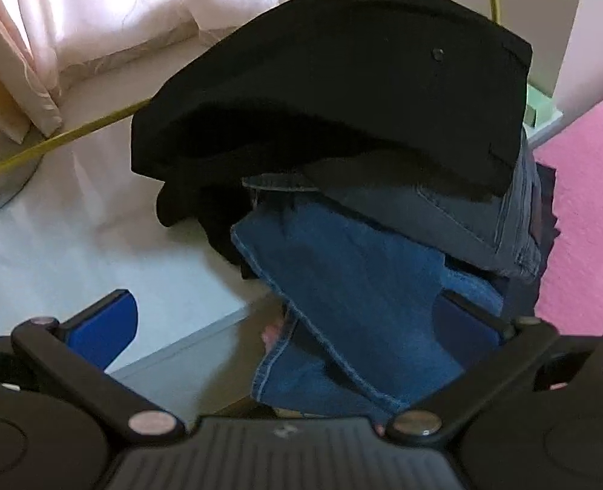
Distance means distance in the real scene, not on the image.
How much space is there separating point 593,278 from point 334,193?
19.84 inches

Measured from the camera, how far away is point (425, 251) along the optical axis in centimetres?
55.2

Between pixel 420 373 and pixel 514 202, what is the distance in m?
0.266

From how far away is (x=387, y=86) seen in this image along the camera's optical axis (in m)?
0.433

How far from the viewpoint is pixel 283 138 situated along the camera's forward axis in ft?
1.463

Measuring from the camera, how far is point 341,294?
59.1 cm

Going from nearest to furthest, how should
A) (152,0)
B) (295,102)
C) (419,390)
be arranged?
(295,102)
(419,390)
(152,0)

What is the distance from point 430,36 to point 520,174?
253mm

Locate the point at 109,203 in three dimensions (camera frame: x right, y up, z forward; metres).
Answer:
(-0.354, 0.071, 0.786)

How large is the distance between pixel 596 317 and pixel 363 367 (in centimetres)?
39.2

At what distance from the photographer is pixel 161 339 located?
25.05 inches

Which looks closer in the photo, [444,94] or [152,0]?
[444,94]

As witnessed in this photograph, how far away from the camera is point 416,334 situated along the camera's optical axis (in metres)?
0.599

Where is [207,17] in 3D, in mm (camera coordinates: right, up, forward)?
(-212, 510, 924)

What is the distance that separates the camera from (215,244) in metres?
0.688

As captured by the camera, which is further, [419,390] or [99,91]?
[99,91]

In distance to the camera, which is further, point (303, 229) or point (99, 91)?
point (99, 91)

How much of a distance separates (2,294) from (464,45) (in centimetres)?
80.8

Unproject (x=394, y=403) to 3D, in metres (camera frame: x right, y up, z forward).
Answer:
(0.126, -0.216, 0.585)

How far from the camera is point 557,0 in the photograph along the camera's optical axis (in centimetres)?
66.7

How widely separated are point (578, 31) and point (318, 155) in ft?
2.123

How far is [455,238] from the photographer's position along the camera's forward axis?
54.8cm

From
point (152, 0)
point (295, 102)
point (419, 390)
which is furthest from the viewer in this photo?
point (152, 0)
